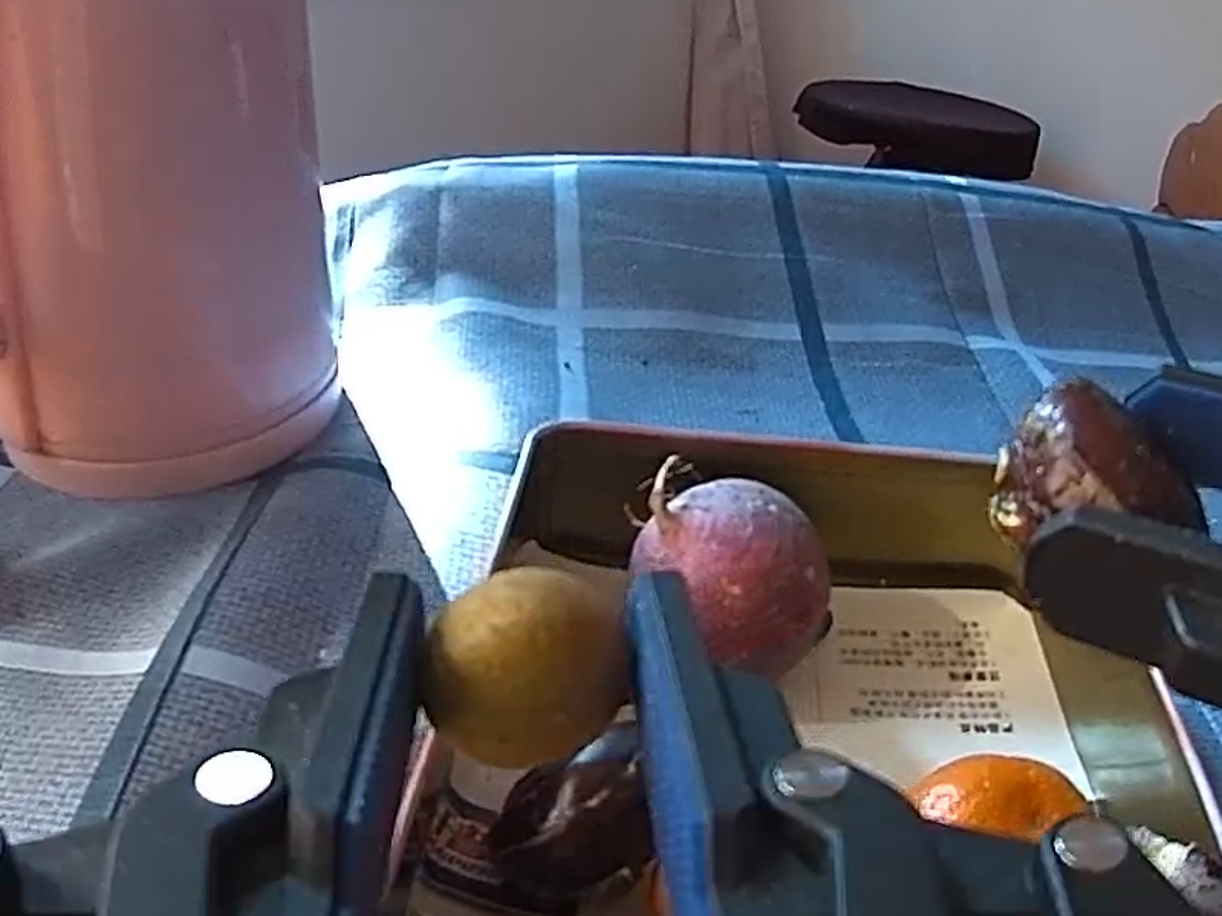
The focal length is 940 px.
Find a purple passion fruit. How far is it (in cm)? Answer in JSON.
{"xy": [744, 563], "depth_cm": 19.8}
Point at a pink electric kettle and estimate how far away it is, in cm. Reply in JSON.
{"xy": [109, 127], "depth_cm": 25.4}
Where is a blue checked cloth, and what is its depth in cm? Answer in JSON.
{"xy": [782, 280], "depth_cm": 40.6}
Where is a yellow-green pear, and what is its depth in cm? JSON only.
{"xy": [522, 662], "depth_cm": 10.5}
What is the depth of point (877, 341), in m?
0.38
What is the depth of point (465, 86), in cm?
163.8
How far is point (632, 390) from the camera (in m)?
0.36
